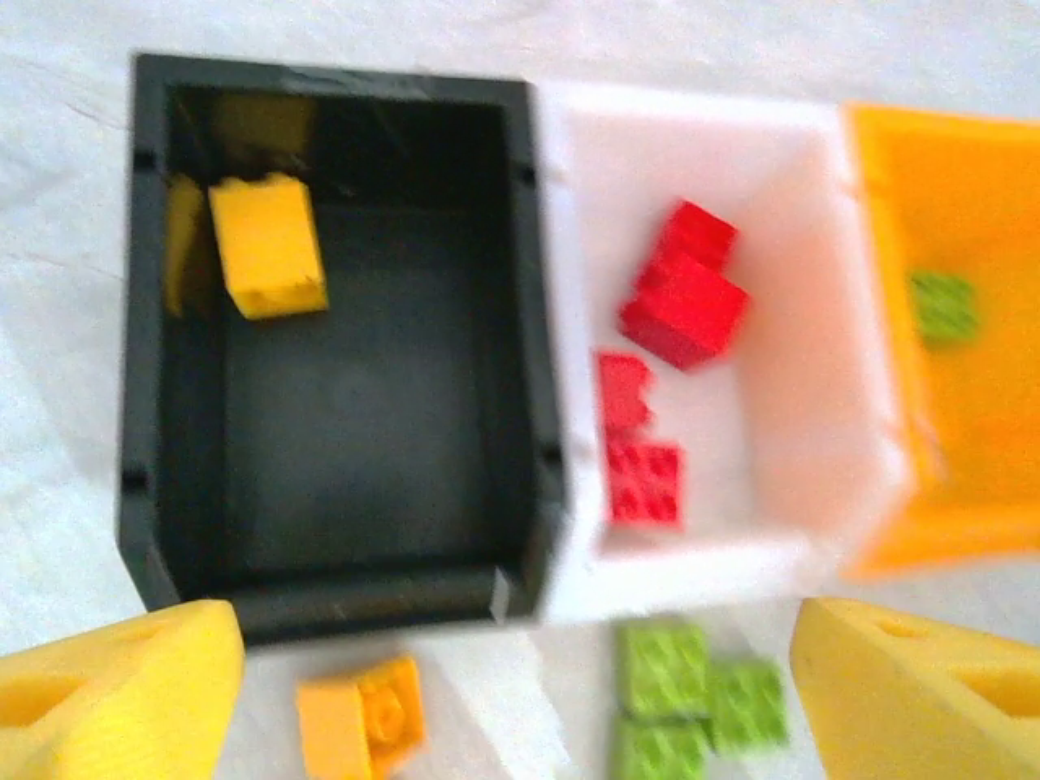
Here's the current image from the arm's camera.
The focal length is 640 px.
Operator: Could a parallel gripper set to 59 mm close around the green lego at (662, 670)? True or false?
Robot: True.
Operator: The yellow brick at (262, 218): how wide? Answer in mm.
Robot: 33 mm.
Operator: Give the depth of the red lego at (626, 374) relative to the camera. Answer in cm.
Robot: 24.7 cm.
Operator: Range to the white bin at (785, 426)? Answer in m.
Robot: 0.263 m.
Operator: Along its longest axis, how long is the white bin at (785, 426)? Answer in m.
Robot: 0.184 m.
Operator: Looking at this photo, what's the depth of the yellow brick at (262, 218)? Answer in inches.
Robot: 8.9 in.
